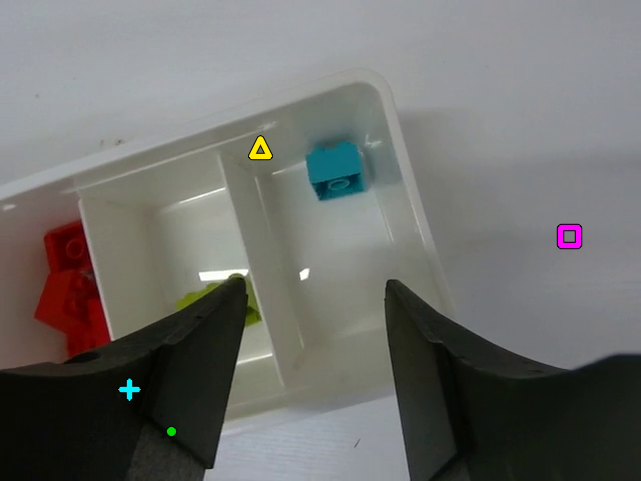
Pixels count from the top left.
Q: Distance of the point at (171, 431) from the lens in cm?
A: 8.1 centimetres
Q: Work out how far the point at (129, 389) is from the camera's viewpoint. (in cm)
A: 6.4 centimetres
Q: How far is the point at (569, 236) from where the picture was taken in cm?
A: 24.9 centimetres
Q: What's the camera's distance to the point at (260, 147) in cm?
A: 22.0 centimetres
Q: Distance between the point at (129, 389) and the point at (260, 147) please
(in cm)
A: 17.3 centimetres
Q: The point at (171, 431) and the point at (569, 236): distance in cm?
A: 25.4 centimetres
